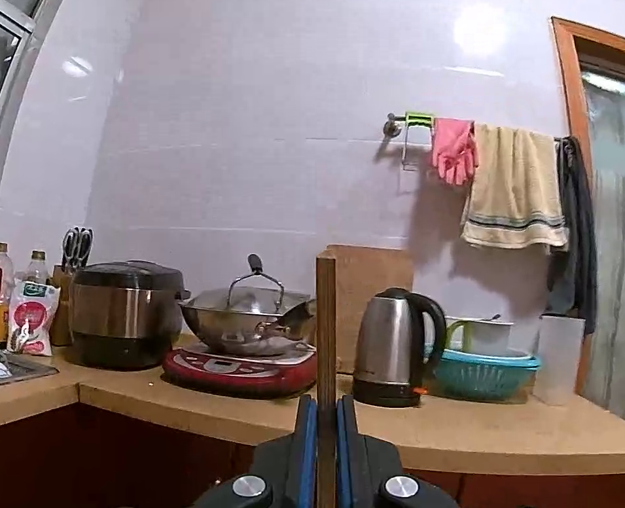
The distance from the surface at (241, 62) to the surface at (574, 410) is 1462 millimetres.
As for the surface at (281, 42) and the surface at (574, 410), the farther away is the surface at (281, 42).
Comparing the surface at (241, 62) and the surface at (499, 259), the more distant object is the surface at (241, 62).
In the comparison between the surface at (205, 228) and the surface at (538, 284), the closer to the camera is the surface at (538, 284).
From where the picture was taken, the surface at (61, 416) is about 613 millimetres away.
